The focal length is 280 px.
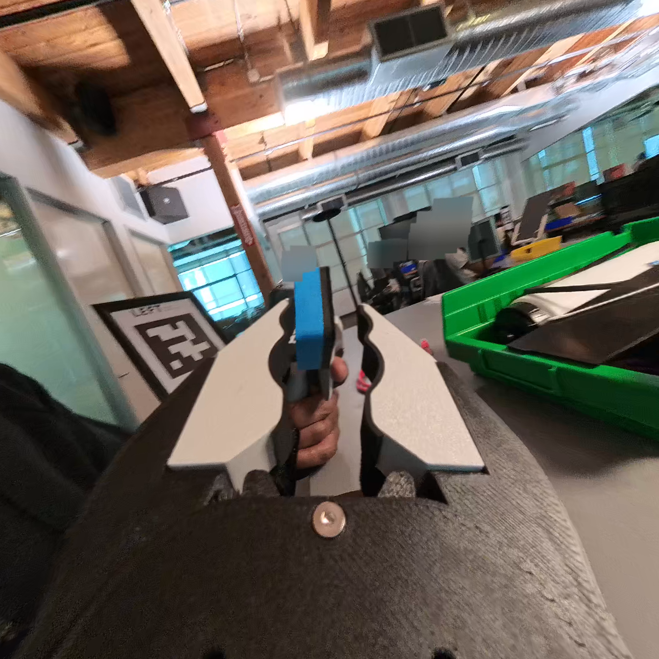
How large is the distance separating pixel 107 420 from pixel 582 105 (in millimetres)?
8372

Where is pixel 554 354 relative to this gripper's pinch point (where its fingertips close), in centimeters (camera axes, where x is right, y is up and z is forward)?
(17.0, -3.3, 5.3)

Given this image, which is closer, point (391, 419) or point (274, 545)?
point (274, 545)

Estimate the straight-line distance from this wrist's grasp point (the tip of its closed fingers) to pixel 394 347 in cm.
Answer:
6.2

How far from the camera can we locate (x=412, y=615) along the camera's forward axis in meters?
0.041

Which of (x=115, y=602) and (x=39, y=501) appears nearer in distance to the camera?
(x=115, y=602)

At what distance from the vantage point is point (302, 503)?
0.053m

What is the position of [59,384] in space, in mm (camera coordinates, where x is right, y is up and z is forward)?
(-1808, -371, 1849)

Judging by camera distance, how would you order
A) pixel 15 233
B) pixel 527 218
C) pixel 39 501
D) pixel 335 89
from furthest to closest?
1. pixel 527 218
2. pixel 335 89
3. pixel 15 233
4. pixel 39 501

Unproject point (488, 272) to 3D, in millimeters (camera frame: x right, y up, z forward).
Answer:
(1280, 460, 2224)

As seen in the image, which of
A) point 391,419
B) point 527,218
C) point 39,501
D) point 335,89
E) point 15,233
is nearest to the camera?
point 391,419

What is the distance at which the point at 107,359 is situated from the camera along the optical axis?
6.961 feet

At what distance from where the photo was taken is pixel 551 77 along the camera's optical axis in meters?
4.616

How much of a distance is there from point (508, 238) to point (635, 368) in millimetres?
4025

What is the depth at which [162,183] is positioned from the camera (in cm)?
379.9

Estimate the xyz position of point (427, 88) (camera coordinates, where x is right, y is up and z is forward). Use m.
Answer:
(1.144, 2.811, 3.228)

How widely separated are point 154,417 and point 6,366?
1.442ft

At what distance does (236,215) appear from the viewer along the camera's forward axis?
3.016 metres

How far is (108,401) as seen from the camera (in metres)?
2.151

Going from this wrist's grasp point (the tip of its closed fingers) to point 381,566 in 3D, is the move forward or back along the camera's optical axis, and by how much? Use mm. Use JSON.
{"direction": "back", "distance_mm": 108}

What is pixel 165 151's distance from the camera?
9.445 ft

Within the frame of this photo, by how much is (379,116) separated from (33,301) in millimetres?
4745

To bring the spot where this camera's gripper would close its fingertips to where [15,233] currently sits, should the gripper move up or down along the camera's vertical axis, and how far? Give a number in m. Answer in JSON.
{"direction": "up", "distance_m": 0.651}

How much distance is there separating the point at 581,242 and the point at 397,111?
4941mm

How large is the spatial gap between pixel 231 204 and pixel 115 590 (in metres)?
3.431

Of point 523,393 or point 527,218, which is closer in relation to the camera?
point 523,393

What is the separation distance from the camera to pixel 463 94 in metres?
4.495
